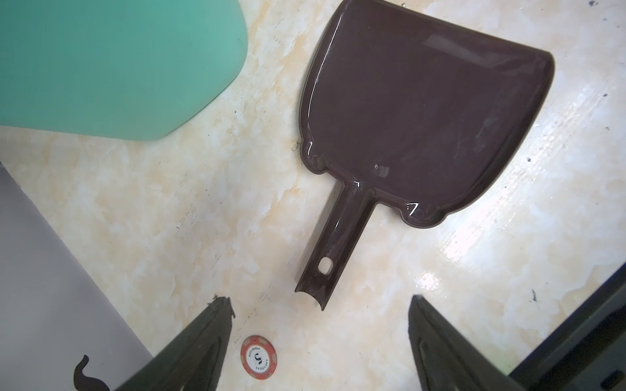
If you counted objects on each side of the photo's vertical midline, which side's count, right or left, would leave out the brown dustpan?
Answer:
left
To carry the poker chip located at (259, 357) over to the brown dustpan, should the arm head toward the left side of the frame?
Answer:
no
